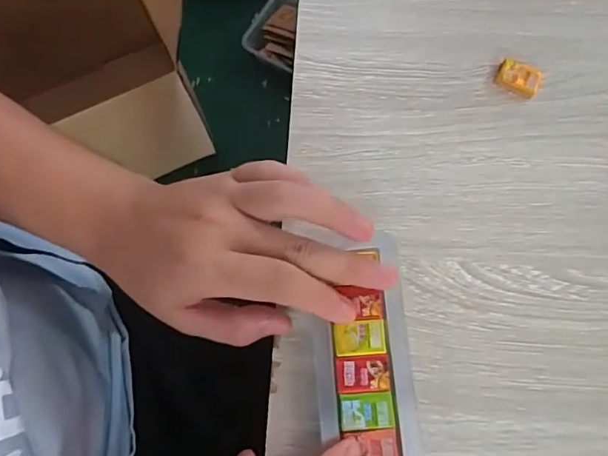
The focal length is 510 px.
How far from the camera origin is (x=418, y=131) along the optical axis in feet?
1.036

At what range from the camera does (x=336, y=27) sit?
0.331 meters

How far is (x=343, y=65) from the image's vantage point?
325 mm

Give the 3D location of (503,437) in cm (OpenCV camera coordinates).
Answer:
(10.5, 10.8, 27.7)

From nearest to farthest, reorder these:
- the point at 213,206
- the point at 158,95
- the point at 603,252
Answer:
the point at 213,206 → the point at 603,252 → the point at 158,95

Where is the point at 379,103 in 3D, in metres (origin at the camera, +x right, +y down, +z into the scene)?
(0.049, -0.081, 0.319)

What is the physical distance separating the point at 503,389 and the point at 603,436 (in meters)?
0.056

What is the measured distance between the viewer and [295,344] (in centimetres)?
28.5

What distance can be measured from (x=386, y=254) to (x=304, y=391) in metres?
0.085

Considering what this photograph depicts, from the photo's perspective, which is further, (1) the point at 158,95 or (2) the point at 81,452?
(1) the point at 158,95

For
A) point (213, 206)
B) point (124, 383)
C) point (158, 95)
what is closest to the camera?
point (213, 206)

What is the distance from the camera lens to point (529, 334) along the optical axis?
0.288 meters

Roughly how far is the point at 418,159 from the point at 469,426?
15.1 cm

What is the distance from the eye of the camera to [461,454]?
27.5cm

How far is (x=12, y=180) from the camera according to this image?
303 millimetres

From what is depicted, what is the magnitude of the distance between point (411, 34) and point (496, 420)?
0.785ft

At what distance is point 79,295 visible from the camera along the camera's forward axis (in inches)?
16.66

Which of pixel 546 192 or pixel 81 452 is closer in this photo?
pixel 546 192

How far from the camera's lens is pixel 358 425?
25.8 centimetres

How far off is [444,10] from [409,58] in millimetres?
47

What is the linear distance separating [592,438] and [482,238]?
0.116m

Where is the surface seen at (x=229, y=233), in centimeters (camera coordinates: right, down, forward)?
(-3.7, 0.2, 25.8)
